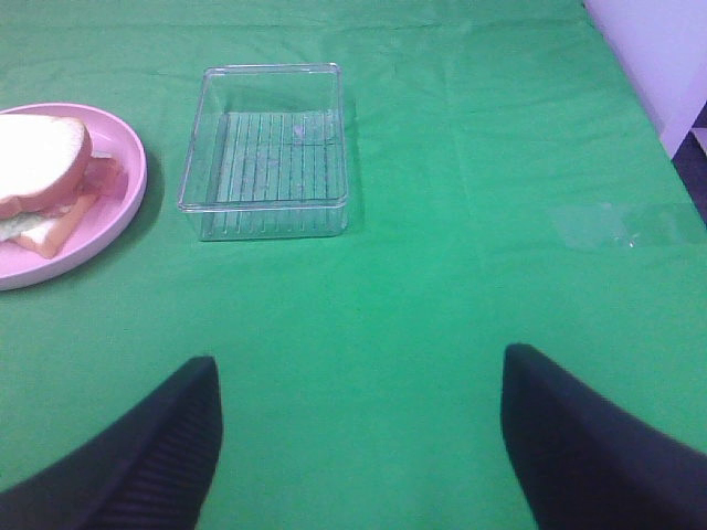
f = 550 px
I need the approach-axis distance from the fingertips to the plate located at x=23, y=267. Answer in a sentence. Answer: Projected onto the approach axis, the distance from the fingertips to the plate comes to 29.9 cm.
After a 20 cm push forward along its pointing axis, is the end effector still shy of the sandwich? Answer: Yes.
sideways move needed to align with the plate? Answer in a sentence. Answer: I need to move sideways to line up with the plate, and the move is 24.8 cm left.
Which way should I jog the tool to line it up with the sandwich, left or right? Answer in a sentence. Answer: To center on the sandwich, the arm must translate left.
